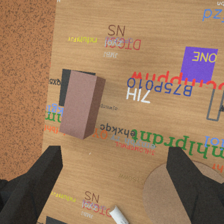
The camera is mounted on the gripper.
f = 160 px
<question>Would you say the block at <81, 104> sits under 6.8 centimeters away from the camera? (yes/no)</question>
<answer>No.</answer>
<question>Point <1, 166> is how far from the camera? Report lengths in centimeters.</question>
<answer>109 centimeters.</answer>
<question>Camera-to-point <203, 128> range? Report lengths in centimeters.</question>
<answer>15 centimeters.</answer>
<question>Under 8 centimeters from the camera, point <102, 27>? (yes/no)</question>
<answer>No.</answer>
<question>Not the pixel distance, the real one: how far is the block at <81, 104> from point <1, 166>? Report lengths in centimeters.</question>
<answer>124 centimeters.</answer>
